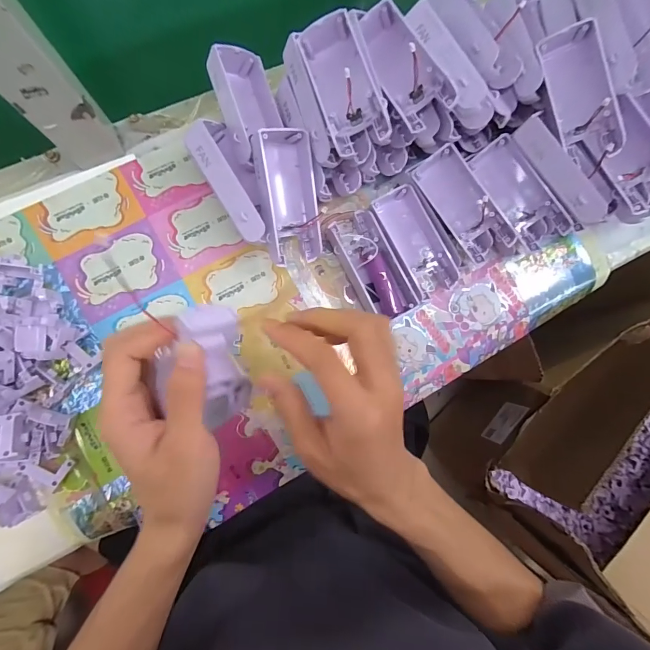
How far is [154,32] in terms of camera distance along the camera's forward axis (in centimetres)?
59.1

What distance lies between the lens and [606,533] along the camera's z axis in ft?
2.77

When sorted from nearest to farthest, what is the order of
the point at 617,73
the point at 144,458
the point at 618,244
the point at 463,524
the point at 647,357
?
the point at 144,458
the point at 463,524
the point at 617,73
the point at 618,244
the point at 647,357

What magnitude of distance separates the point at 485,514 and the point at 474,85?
0.82 meters

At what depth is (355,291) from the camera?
1.222 ft

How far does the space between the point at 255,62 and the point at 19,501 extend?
433 mm

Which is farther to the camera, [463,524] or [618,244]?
[618,244]

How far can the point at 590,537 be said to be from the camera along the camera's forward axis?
849mm

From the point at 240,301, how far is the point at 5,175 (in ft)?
0.83

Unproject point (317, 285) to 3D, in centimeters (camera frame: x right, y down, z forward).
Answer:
(-0.7, -3.9, 37.0)

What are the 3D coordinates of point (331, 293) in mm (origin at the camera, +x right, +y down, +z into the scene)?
(6, -31, 370)

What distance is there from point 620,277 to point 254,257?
77.7cm

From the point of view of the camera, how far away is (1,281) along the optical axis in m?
0.32

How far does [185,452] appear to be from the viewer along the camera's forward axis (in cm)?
20.7

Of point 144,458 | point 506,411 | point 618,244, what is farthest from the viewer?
point 506,411

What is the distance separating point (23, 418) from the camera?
299 millimetres

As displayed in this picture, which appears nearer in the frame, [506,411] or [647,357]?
[647,357]

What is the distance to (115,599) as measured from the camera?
234 millimetres

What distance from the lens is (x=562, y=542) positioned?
1.823 feet

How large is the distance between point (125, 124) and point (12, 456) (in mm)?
308

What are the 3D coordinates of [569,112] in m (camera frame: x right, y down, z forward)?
(0.232, -0.201, 0.356)

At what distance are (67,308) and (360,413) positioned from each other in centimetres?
29.2

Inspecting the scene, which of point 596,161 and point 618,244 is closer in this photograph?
point 596,161
